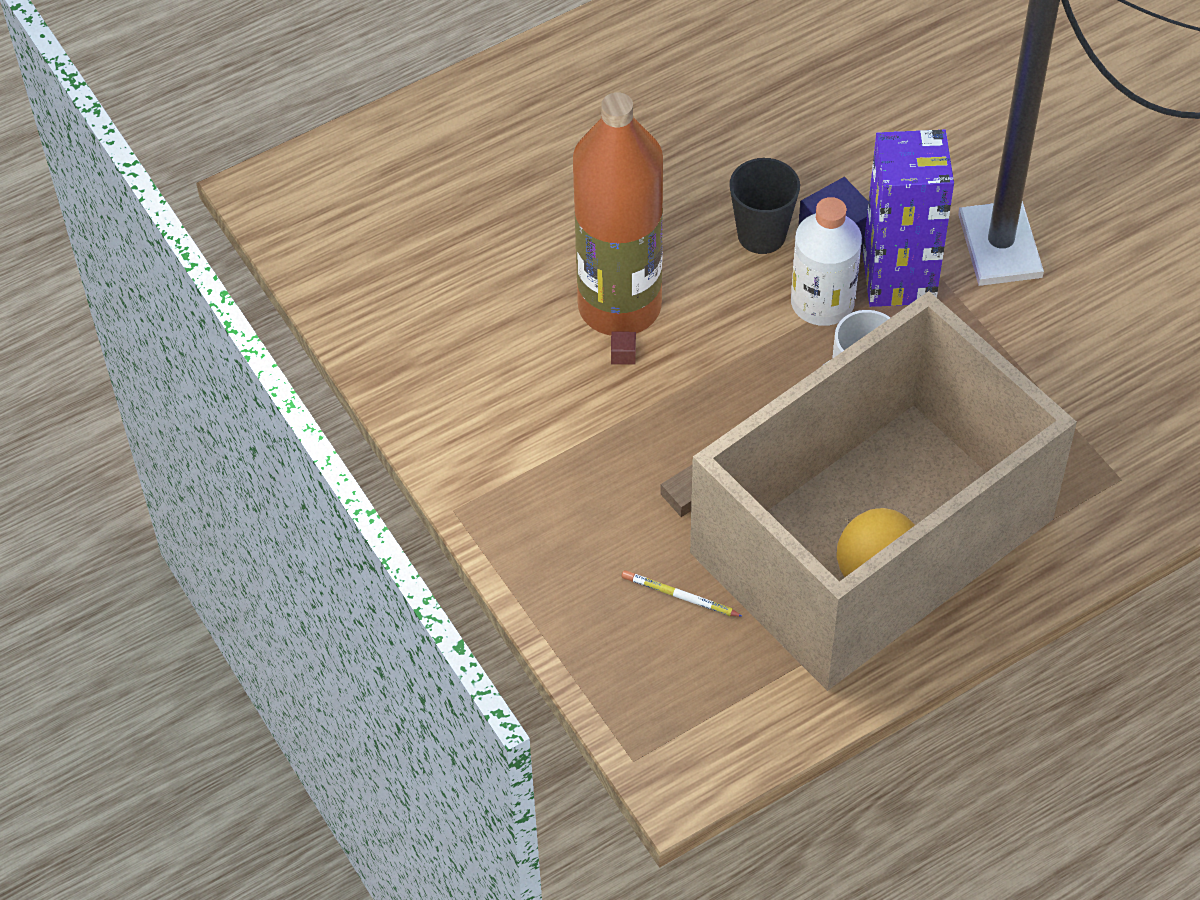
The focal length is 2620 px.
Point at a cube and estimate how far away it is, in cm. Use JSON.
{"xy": [623, 348], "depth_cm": 267.9}
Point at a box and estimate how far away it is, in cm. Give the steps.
Position in the image: (907, 216)
Edges: (867, 213), (947, 222)
Size in the image = sqrt((947 - 867)^2 + (222 - 213)^2) = 81 px
True size: about 8.5 cm
Depth = focal length * true size / size in the image = 2620 * 8.5 / 81 = 274.9 cm
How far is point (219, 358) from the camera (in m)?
2.35
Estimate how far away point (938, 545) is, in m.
2.42
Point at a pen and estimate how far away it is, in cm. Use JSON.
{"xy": [679, 593], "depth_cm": 253.5}
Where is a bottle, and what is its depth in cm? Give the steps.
Position in the image: (826, 264)
Edges: (794, 258), (858, 264)
Size in the image = sqrt((858 - 794)^2 + (264 - 258)^2) = 64 px
True size: about 6.5 cm
Depth = focal length * true size / size in the image = 2620 * 6.5 / 64 = 266.1 cm
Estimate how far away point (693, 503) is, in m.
2.49
